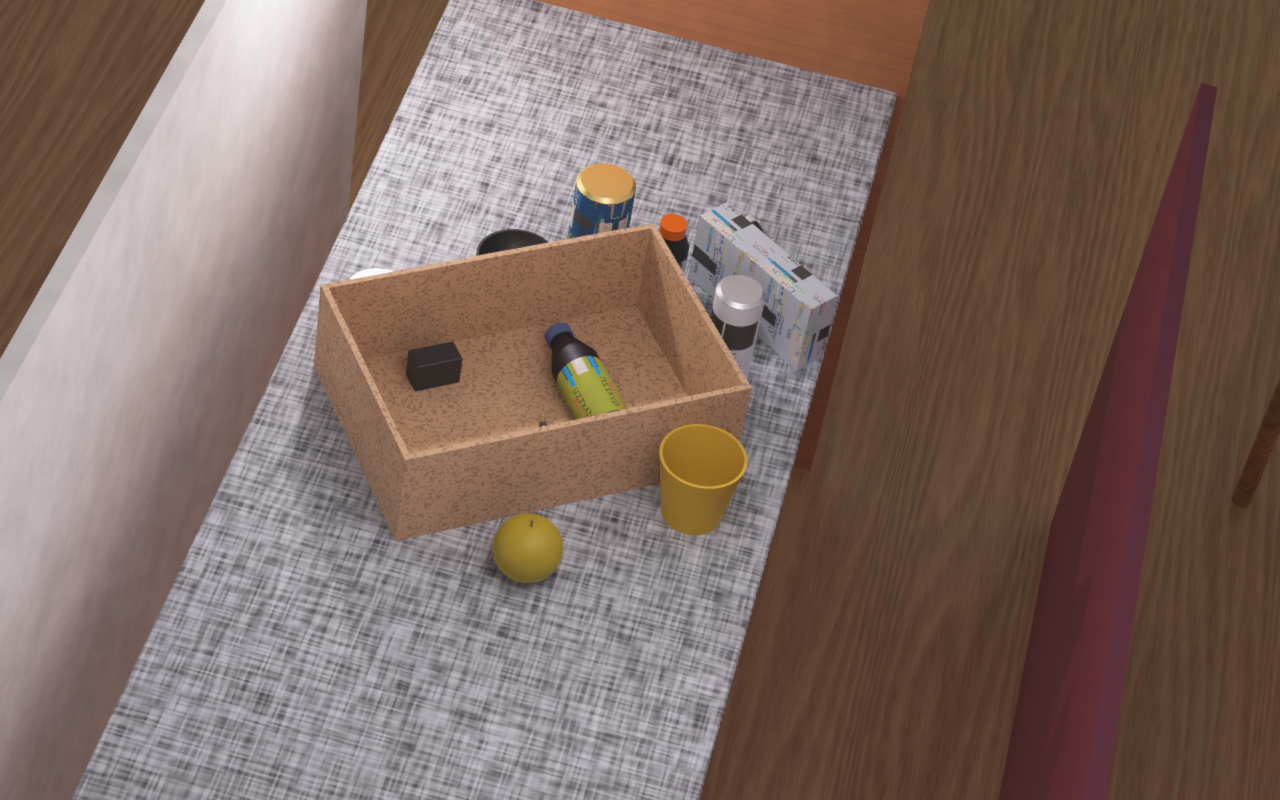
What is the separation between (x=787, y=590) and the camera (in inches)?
158.51

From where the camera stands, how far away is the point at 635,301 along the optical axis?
132.97 inches

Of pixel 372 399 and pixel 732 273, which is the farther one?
pixel 732 273

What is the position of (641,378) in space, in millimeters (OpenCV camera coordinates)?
(2, -23, 3304)

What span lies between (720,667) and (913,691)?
0.944 m

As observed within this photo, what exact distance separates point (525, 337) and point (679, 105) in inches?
18.13

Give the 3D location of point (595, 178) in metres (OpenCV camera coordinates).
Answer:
(-0.049, -0.243, 3.344)

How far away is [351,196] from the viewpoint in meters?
4.455

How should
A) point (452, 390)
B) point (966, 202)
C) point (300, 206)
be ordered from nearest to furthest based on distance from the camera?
1. point (452, 390)
2. point (300, 206)
3. point (966, 202)

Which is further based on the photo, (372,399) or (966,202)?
(966,202)

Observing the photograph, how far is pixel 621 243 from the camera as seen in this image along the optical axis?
10.828 ft

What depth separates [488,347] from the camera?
3.306m

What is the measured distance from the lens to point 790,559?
406.6 cm

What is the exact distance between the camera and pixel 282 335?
386.0cm

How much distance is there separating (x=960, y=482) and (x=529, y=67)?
0.948m

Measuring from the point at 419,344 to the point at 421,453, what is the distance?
11.41 inches

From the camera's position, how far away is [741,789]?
3.782 metres
